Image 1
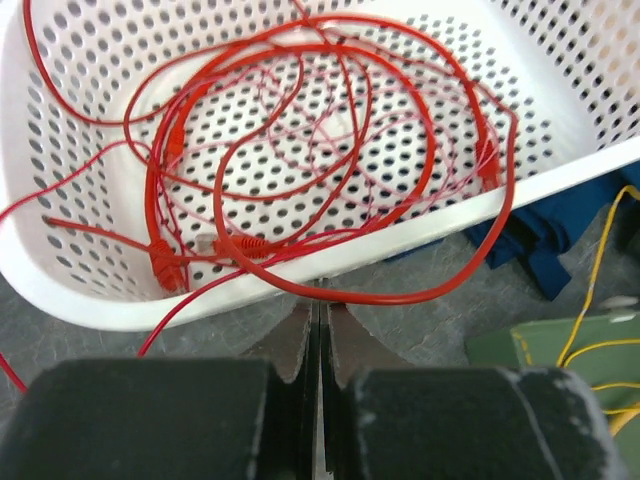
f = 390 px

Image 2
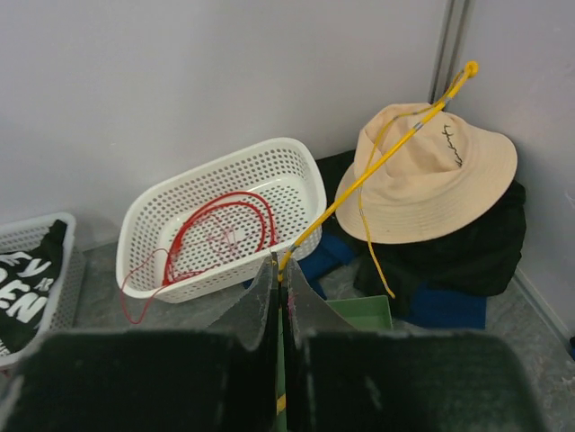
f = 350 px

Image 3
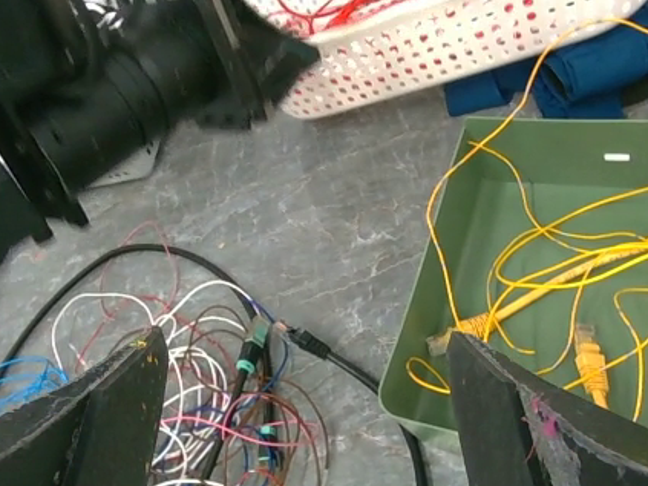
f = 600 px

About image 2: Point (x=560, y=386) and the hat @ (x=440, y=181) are 305 mm apart.
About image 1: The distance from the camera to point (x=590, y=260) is 291 mm.
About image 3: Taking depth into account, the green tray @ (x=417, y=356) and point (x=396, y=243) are 108 mm apart.
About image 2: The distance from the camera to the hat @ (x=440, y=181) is 480 mm.
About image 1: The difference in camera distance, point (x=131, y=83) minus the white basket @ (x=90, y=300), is 121 mm.
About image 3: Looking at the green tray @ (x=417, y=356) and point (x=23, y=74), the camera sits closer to point (x=23, y=74).
